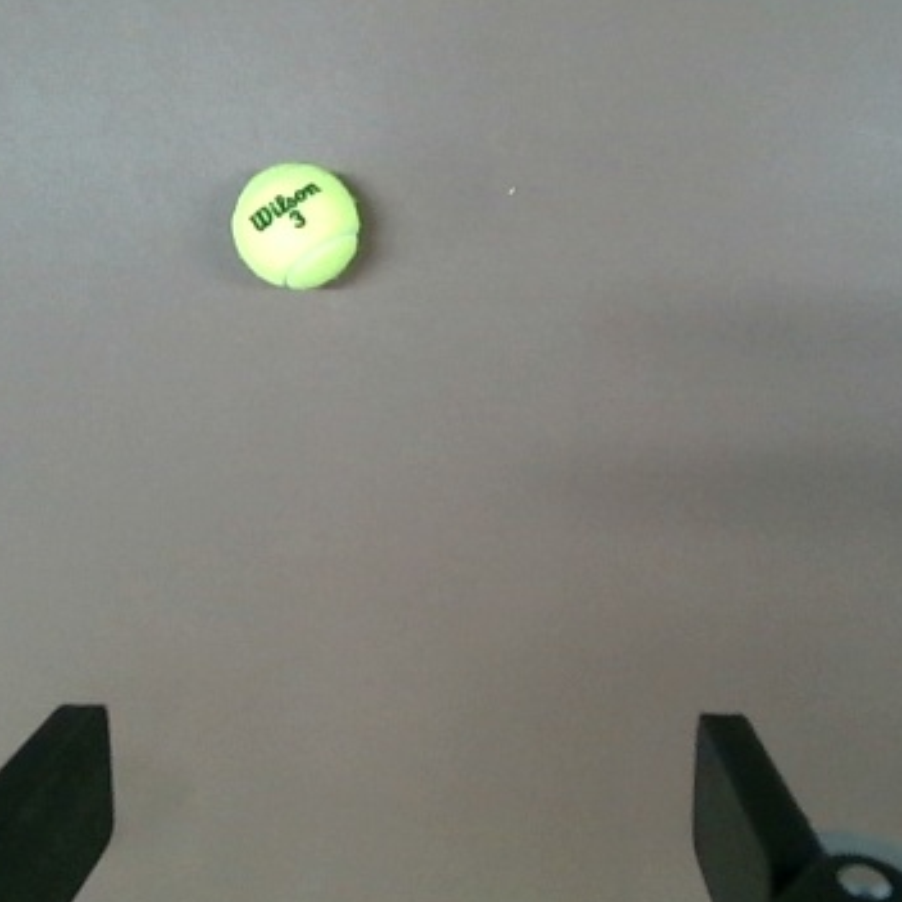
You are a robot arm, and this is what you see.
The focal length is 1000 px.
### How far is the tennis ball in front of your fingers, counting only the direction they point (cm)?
37.3 centimetres.

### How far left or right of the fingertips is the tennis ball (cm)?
Left: 8.1 centimetres.

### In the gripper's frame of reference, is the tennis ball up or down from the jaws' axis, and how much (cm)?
Up: 11.8 centimetres.

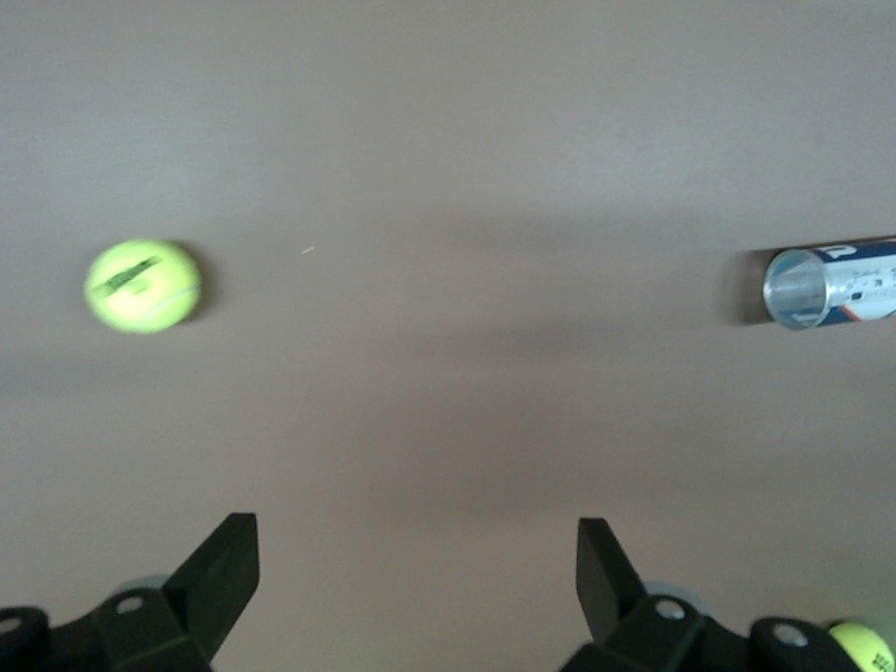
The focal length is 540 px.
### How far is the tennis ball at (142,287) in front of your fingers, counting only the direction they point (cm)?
22.9 centimetres.

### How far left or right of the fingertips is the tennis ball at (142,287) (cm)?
Left: 21.2 centimetres.

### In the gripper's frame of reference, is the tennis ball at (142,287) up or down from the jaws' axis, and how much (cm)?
Up: 8.1 centimetres.

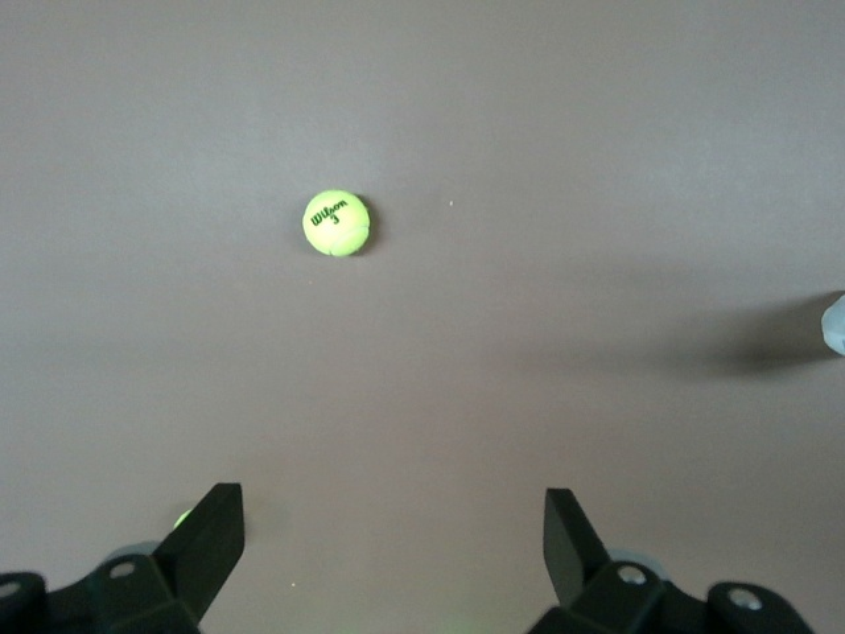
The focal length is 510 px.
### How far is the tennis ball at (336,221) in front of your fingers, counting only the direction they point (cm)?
36.5 centimetres.

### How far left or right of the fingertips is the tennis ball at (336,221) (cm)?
Left: 8.2 centimetres.

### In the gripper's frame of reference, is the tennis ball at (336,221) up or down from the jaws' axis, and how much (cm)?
Up: 13.3 centimetres.

